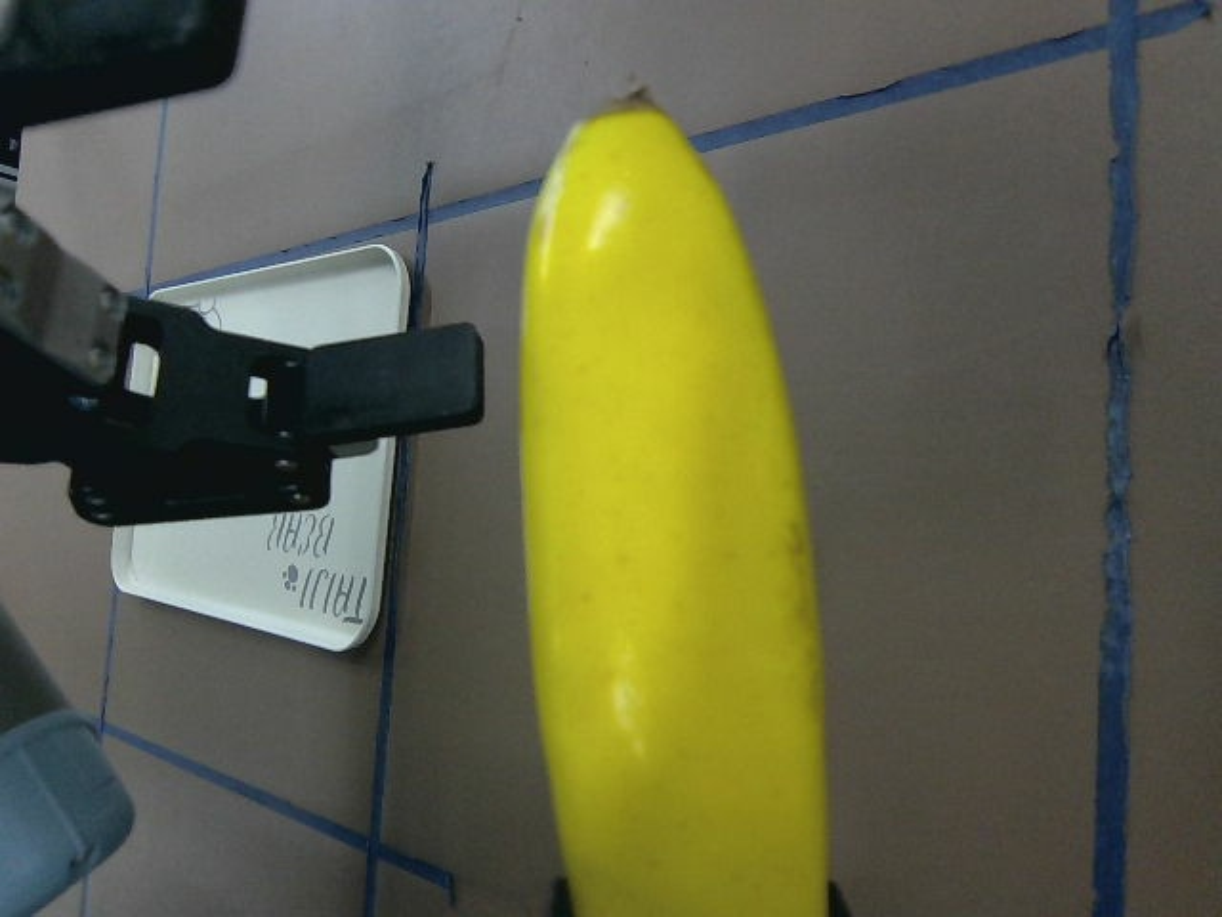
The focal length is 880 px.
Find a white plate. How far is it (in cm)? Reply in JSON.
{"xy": [291, 574], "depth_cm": 62.5}
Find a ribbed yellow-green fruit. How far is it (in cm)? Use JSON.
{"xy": [669, 533], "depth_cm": 11.2}
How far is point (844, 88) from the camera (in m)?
0.394
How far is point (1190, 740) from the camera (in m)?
0.291
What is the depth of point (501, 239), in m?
0.526
